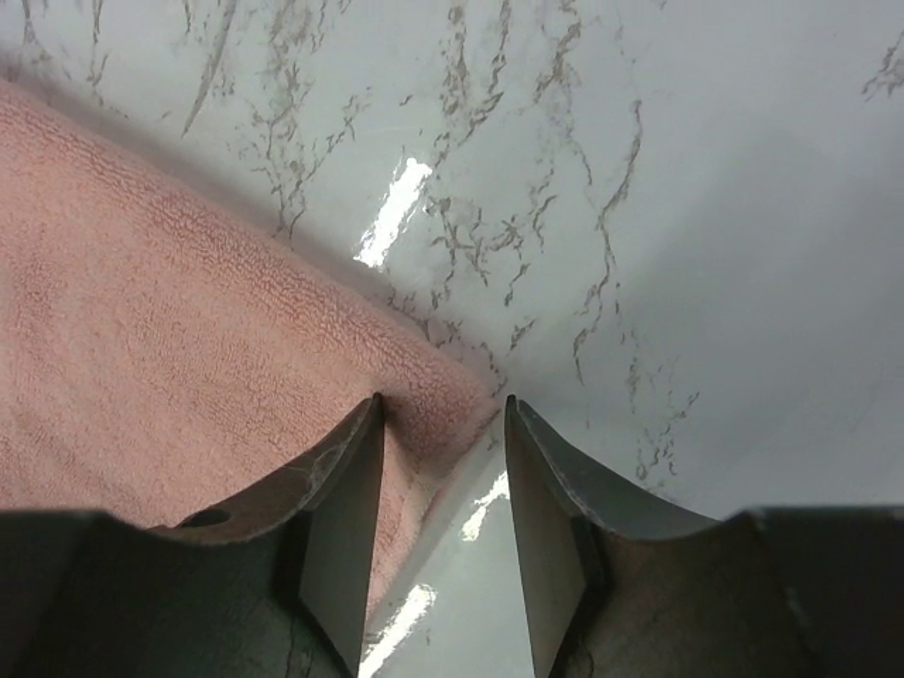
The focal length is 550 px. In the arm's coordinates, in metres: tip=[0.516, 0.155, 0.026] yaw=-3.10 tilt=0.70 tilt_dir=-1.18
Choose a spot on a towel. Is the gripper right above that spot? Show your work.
Towel: pixel (180, 356)
Where the gripper would land: (446, 412)
Gap right in the picture ≈ -0.090 m
Gap up in the picture ≈ 0.010 m
Picture right, in the arm's axes = (cos(yaw), sin(yaw)) = (cos(-3.10), sin(-3.10)) = (-0.999, -0.042)
Picture up, in the arm's axes = (-sin(yaw), cos(yaw)) = (0.042, -0.999)
Move = gap right * picture right + gap up * picture up = -0.090 * (-0.999, -0.042) + 0.010 * (0.042, -0.999) = (0.090, -0.006) m
New position = tip + move = (0.516, 0.155) + (0.090, -0.006) = (0.606, 0.149) m
Length of the move = sqrt(0.090^2 + (-0.006)^2) = 0.090 m
Lined up (within 0.02 m)? 0.090 >= 0.02, so no
